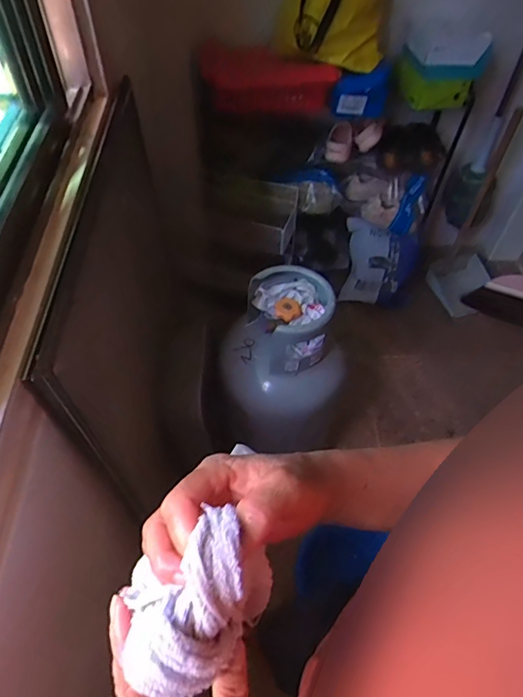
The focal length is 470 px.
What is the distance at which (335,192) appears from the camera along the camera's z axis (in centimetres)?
161.2

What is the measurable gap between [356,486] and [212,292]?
4.348 feet

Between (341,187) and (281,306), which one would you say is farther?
(341,187)

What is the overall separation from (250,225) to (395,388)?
716 mm

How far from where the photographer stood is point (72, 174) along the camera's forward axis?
0.718m

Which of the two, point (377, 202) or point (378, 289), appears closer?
point (377, 202)

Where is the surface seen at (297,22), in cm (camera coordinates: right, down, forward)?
(9.1, -83.6, 121.7)

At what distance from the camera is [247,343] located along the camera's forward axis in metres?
1.067

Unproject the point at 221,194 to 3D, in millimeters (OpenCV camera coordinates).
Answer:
(-124, -481, 1486)

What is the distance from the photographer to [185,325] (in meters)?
1.643

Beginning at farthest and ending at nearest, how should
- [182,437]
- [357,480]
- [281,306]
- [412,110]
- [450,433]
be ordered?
[450,433] > [412,110] > [182,437] > [281,306] > [357,480]

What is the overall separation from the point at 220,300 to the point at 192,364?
10.30 inches

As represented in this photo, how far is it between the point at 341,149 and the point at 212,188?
440 mm

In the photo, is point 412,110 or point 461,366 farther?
point 461,366

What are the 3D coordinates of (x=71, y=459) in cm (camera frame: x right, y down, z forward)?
(-26.5, 15.5, 66.1)

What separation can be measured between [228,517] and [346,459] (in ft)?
0.375

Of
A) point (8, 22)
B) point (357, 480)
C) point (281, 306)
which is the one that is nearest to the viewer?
point (357, 480)

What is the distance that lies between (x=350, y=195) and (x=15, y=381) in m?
1.413

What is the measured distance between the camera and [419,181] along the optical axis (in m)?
1.570

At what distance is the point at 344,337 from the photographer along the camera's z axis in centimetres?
170.3

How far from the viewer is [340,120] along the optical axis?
1446mm

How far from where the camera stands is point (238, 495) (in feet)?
0.932

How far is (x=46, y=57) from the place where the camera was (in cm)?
70.2
